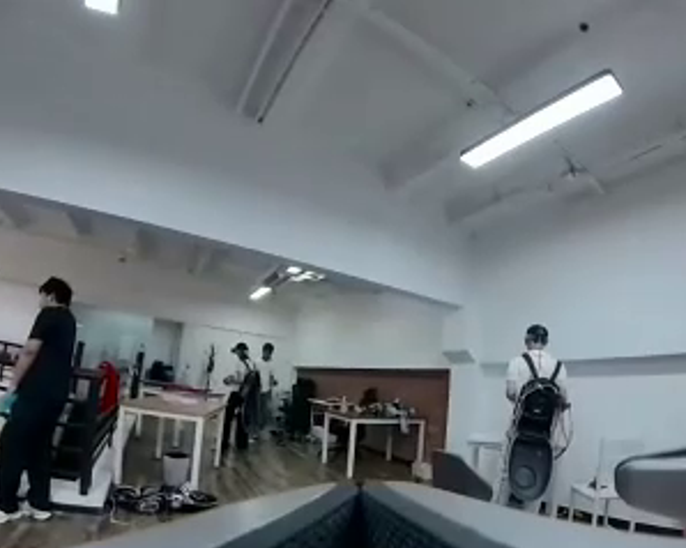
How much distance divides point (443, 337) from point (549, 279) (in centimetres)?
148.5

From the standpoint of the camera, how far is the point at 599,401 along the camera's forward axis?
8.640ft

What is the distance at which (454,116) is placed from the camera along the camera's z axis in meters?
2.967

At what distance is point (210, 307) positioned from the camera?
5.861 meters

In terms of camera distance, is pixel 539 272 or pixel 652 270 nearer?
pixel 652 270

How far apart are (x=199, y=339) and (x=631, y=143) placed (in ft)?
20.575

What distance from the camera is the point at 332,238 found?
3377mm

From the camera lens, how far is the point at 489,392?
11.943 ft

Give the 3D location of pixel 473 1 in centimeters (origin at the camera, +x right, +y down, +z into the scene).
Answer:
(83.4, -184.6, 195.5)

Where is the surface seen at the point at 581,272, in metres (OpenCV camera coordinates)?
(2.357, -0.058, 3.034)

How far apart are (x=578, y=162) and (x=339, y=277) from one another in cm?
266.9

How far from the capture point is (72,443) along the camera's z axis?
84.64 inches

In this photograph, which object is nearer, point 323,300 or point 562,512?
point 562,512

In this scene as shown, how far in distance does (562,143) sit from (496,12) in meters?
1.474

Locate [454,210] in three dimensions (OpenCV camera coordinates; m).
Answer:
(1.371, -0.803, 4.179)

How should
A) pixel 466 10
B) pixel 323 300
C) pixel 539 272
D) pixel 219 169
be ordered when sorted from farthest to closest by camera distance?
1. pixel 323 300
2. pixel 539 272
3. pixel 219 169
4. pixel 466 10

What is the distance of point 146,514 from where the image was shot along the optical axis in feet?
6.509

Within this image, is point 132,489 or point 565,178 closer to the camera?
point 132,489

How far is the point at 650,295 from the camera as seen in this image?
2.414 m

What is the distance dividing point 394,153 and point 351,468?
372.3 cm

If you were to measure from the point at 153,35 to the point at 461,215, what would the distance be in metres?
3.658

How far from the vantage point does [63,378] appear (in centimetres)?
187.5

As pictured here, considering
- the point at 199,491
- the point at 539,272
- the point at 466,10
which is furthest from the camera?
the point at 539,272
